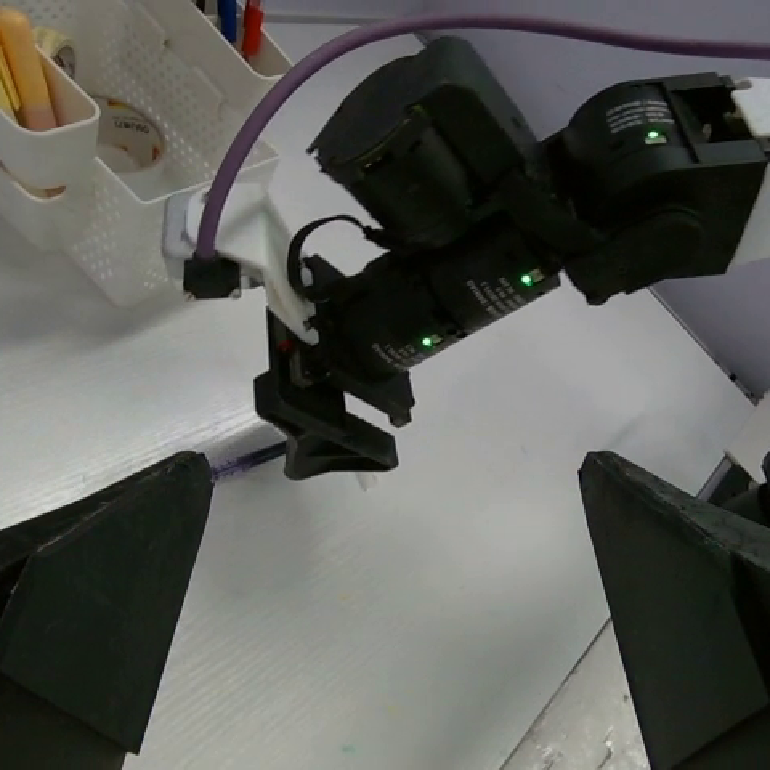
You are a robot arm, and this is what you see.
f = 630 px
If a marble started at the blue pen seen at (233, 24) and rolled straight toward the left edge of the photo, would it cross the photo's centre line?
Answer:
no
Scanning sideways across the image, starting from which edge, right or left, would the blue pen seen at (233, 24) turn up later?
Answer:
right
